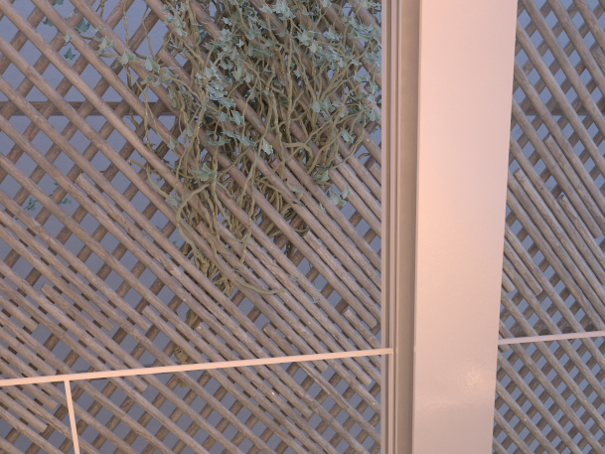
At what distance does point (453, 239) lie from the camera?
56.5 inches

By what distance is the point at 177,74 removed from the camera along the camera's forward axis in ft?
9.52

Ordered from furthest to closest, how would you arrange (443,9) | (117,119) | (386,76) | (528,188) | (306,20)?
(528,188) → (306,20) → (117,119) → (386,76) → (443,9)

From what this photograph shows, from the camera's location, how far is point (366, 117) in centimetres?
312

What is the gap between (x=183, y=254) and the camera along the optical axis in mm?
2883

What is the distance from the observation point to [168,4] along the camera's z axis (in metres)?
2.91

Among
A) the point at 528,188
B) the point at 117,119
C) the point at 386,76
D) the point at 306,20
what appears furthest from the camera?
the point at 528,188

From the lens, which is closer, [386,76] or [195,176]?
[386,76]

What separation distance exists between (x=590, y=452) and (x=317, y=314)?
148 cm

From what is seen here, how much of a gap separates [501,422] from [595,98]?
216cm

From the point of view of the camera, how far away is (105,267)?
284 cm

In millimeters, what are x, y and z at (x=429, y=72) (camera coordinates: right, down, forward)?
(185, -203, 1427)

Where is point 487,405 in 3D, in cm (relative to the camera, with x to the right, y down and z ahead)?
(32, 28, 145)

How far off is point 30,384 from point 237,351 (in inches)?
27.9

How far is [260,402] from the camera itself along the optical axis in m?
2.96

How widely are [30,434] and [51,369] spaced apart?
0.22 metres

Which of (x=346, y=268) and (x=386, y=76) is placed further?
(x=346, y=268)

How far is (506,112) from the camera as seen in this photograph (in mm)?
1460

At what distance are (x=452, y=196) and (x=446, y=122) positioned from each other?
10 cm

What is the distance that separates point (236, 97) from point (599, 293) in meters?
1.61

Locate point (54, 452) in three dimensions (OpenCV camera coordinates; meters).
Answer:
(-0.82, 0.68, 2.67)

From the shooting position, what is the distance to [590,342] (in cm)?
349

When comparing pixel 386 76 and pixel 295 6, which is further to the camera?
pixel 295 6
